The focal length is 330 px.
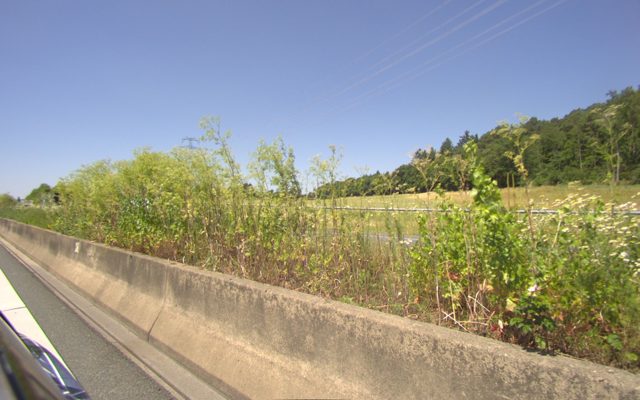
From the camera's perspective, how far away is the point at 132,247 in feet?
16.6

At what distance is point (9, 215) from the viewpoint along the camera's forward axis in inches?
651

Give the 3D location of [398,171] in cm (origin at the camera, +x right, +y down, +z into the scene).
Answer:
(58, -18, 229)

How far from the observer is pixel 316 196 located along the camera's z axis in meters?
3.17

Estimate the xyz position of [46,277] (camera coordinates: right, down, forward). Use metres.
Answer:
(-5.84, 1.67, 7.24)

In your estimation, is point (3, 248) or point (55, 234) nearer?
point (55, 234)

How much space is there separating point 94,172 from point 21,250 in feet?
21.1

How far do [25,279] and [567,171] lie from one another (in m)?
97.1

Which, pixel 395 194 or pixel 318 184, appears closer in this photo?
pixel 395 194

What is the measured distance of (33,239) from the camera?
10314 millimetres

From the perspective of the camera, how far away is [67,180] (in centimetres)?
843

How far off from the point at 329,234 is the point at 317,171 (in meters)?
1.17

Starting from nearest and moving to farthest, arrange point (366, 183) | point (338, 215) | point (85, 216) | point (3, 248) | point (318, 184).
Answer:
point (366, 183)
point (338, 215)
point (318, 184)
point (85, 216)
point (3, 248)

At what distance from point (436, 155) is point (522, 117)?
1.67 ft

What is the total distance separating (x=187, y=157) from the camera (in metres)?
3.94

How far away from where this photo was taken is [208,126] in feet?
12.7

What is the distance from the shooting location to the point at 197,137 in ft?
12.4

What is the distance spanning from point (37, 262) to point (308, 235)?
347 inches

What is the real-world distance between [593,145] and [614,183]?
1887 cm

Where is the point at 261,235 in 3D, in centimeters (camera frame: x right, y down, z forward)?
(-65, 44, 406)

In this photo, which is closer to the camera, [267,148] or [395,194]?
[395,194]

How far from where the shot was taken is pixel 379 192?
222 cm

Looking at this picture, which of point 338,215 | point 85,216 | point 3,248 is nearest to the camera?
point 338,215
